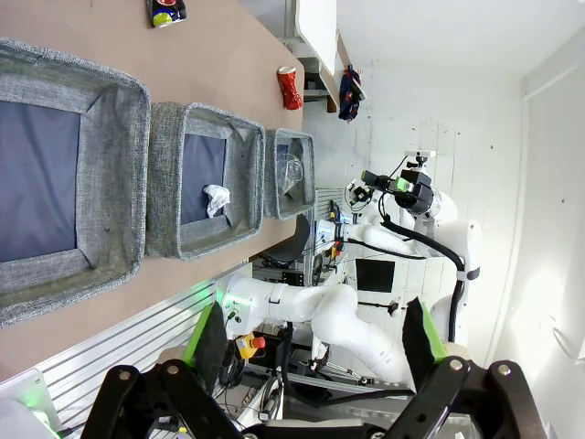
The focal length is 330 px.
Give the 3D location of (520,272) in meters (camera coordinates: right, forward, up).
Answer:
(2.413, 2.974, -0.519)

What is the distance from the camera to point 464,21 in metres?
2.04

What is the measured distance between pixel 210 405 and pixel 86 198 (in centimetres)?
35.4

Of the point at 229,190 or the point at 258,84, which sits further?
the point at 258,84

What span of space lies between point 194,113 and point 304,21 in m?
0.83

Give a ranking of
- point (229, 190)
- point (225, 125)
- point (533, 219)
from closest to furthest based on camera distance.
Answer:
1. point (225, 125)
2. point (229, 190)
3. point (533, 219)

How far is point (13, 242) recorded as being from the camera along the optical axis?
9.82 inches

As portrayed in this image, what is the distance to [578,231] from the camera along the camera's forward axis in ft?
6.00

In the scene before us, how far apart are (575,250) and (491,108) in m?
1.92

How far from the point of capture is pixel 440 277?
347.3 cm

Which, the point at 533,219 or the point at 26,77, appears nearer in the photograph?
the point at 26,77

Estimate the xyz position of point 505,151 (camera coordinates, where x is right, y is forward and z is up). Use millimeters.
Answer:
(2300, 3094, 798)

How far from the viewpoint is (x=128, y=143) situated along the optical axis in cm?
33.6

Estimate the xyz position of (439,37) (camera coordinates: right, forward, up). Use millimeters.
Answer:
(1289, 2470, 1676)

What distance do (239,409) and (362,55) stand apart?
3509 mm

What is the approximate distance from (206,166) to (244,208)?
134mm

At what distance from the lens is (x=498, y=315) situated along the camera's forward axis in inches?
131.25

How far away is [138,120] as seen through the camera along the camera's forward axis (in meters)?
0.33

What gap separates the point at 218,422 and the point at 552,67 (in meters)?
3.39

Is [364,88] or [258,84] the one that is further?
[364,88]

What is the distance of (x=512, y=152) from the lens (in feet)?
10.06

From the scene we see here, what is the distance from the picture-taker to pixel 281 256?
1649 millimetres

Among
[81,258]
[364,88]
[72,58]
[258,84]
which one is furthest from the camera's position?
[364,88]
